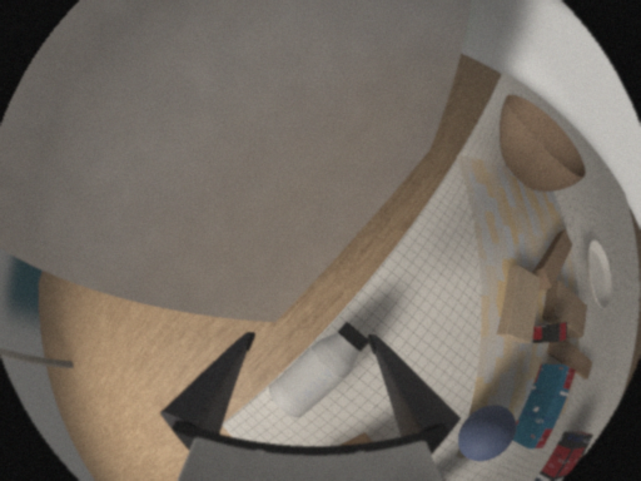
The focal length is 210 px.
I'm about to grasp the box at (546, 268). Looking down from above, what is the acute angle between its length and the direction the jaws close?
~28 deg

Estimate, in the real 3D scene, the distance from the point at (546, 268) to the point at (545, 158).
~15.2 cm

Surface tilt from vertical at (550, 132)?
~11 deg

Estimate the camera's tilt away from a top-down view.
~23 deg

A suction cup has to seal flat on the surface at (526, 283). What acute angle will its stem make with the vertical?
~0 deg

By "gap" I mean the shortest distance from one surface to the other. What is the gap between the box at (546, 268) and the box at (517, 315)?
~0.9 cm

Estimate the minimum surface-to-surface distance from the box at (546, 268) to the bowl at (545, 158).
~6.5 cm

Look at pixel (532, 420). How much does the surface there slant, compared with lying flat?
~90 deg

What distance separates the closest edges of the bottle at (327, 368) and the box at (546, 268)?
~25.2 cm

